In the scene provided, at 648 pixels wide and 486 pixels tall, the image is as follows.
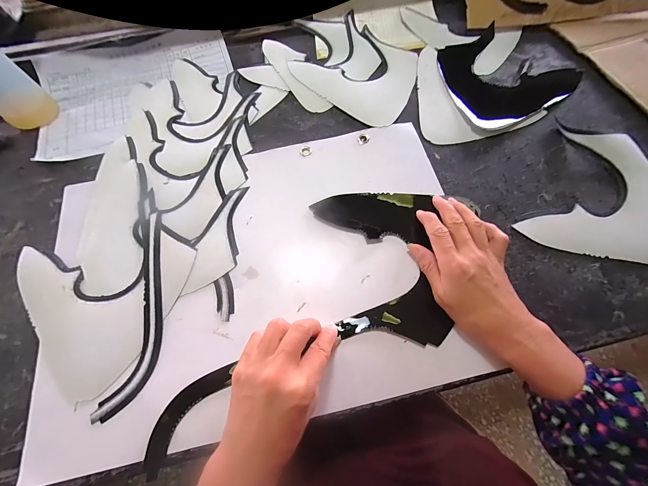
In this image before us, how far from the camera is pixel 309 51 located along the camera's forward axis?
0.464 metres

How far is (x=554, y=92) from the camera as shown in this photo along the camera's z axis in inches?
15.35

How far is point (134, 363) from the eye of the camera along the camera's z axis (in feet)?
0.896

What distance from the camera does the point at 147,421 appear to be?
0.255m

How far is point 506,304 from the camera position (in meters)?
0.251

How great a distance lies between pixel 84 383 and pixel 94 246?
14.6cm

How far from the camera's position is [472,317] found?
254 millimetres

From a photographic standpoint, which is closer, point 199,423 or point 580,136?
point 199,423

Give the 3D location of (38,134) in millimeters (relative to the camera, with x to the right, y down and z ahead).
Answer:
(-408, -155, 396)

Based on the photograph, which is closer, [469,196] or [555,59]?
[469,196]

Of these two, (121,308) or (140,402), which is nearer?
(140,402)

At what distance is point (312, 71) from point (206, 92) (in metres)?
0.166

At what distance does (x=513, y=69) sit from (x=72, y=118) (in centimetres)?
66.2

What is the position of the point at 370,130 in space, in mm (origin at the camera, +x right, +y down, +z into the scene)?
(64, -155, 382)

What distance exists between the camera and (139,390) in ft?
0.869

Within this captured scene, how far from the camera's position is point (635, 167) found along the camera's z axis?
345mm

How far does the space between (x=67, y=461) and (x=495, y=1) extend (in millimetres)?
805

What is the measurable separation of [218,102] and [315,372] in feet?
1.305

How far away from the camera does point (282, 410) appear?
0.647 ft

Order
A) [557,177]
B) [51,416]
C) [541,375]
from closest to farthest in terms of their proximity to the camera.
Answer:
[541,375]
[51,416]
[557,177]

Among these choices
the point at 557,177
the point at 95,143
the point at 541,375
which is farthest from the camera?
the point at 95,143

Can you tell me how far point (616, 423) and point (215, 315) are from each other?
1.153ft

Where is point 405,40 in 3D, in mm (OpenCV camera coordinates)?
(136, -336, 461)
